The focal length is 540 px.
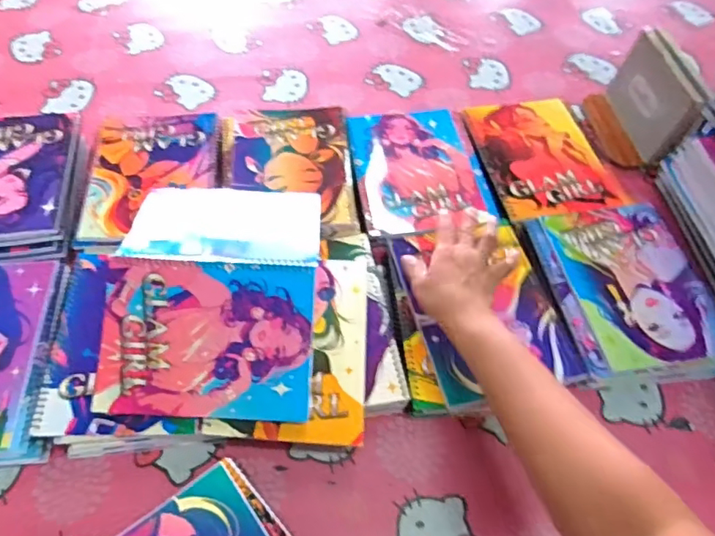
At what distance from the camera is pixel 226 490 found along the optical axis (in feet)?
1.406

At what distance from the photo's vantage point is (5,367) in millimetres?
500

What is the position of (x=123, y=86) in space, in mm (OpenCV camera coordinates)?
(-355, -276, 788)

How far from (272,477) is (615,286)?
1.374ft

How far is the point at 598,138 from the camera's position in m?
0.788

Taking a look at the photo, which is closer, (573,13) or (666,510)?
(666,510)

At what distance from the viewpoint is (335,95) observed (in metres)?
0.809

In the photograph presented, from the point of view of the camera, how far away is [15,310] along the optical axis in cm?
53.1

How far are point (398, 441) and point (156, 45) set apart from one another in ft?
2.345

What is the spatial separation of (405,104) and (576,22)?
1.277 ft

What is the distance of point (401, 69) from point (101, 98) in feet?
1.511

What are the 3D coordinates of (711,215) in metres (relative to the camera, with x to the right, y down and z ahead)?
(0.388, -0.058, 0.621)

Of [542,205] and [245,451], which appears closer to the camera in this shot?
[245,451]

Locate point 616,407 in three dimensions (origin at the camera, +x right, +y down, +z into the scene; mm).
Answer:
(263, 142, 573)

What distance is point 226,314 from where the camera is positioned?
20.05 inches

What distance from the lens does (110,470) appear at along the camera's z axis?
49.6 centimetres

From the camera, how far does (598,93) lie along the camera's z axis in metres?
0.846

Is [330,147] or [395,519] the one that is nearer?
[395,519]

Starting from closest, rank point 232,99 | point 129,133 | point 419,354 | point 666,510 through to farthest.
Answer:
point 666,510 → point 419,354 → point 129,133 → point 232,99

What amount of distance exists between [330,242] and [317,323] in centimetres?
11.4

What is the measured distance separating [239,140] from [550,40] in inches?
22.63

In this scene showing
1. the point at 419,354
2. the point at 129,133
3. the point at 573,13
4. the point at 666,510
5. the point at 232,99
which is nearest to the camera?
the point at 666,510

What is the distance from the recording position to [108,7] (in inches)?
35.23
